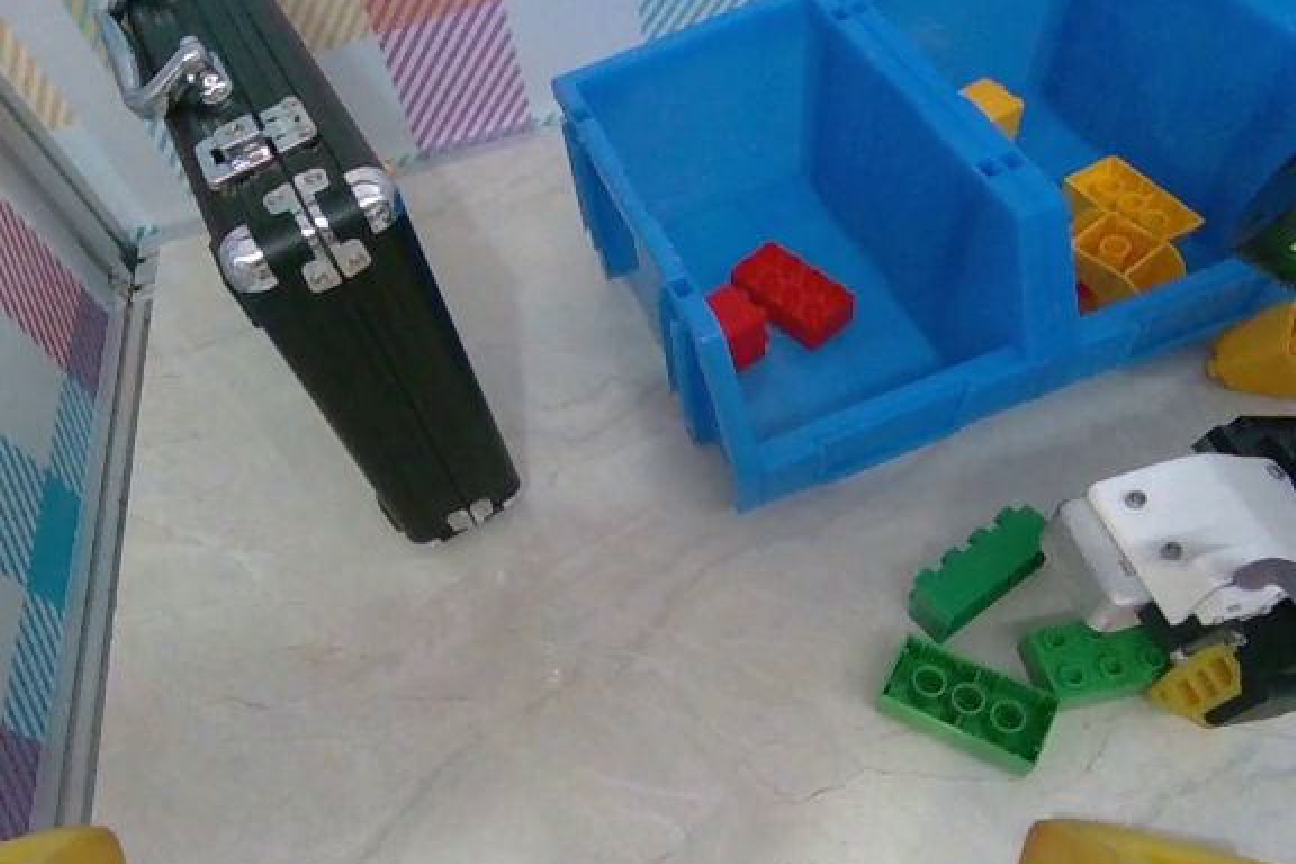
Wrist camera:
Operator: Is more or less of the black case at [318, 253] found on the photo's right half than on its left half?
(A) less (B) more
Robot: A
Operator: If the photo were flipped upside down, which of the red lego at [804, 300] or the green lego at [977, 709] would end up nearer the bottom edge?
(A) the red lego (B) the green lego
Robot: A
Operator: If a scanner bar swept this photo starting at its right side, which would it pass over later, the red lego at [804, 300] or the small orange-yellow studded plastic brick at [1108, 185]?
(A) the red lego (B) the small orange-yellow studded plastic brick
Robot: A
